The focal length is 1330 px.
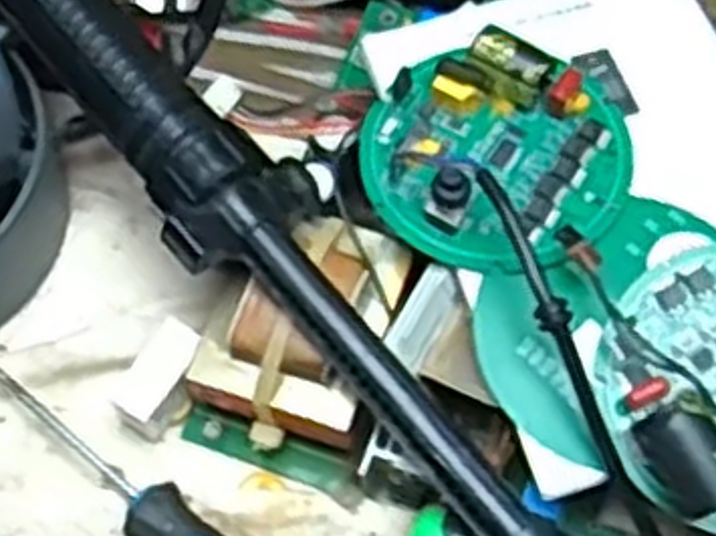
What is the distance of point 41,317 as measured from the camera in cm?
39.8

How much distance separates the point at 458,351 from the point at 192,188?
0.267 feet

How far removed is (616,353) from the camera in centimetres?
33.5

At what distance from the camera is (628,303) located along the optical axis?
339 mm

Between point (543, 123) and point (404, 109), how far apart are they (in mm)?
38

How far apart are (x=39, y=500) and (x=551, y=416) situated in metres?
0.144

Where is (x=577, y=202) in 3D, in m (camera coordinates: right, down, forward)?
(0.058, -0.017, 0.355)

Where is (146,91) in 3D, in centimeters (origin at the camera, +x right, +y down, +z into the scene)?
(-5.8, -4.8, 35.7)

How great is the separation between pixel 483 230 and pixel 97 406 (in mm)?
124

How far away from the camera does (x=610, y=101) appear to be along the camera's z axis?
0.367 m

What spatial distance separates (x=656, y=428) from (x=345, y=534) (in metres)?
0.091

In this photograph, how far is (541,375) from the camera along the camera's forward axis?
0.340 meters

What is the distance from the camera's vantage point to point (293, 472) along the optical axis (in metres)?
0.372

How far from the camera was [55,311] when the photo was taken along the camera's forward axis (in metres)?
0.399

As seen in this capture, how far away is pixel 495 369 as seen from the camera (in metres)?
0.340

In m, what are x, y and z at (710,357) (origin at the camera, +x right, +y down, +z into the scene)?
(0.087, 0.022, 0.335)

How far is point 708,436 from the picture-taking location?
314 mm

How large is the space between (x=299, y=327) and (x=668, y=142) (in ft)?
0.379
